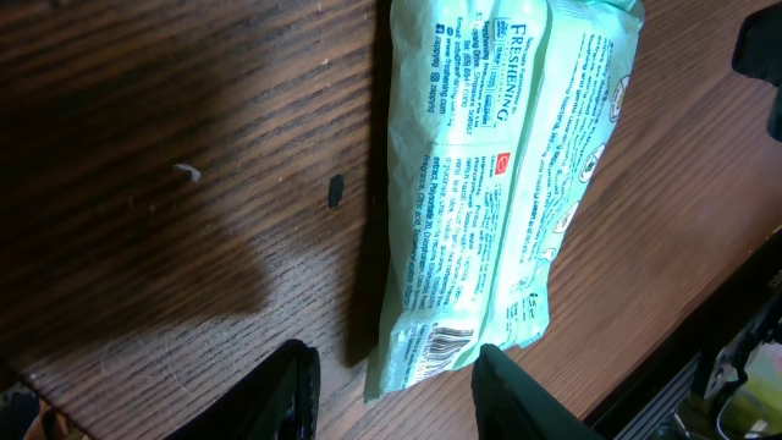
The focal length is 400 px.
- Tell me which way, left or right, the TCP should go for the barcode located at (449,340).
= right
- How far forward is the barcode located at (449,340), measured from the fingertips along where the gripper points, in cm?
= 1.6
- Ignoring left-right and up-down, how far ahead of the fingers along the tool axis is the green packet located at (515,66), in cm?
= 1.9
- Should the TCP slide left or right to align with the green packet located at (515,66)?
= right
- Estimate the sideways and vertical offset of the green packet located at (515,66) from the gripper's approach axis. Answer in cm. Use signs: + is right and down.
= [2.7, -6.5]
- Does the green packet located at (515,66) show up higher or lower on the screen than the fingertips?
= higher
